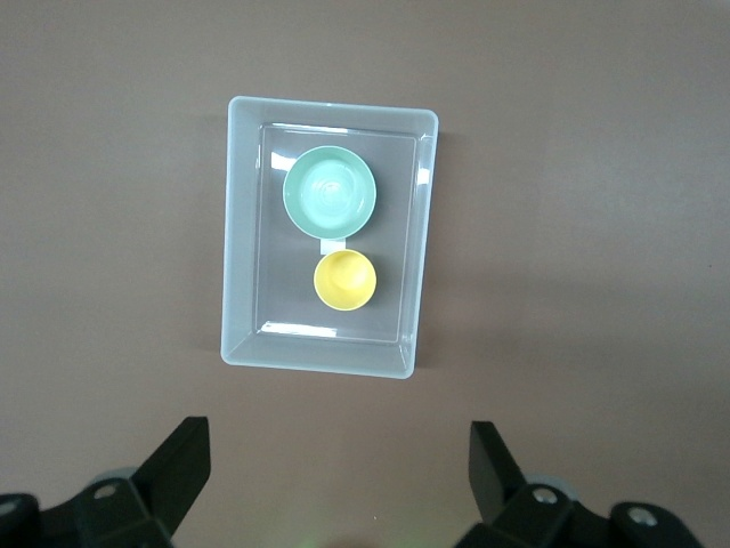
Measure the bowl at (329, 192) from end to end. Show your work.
Real size ≈ 12.3 cm
Edge pixels: (329, 146), (329, 239)
Size in the image = 239 - 146 = 93 px
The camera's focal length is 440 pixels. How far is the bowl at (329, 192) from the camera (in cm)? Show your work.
Distance from the camera = focal length · real size / size in the image = 440 · 12.3 / 93 = 58.2 cm
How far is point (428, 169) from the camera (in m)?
0.53
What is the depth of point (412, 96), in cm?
59.9
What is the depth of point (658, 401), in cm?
65.7
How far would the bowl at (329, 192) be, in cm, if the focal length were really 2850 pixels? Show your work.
Distance from the camera = focal length · real size / size in the image = 2850 · 12.3 / 93 = 376.9 cm
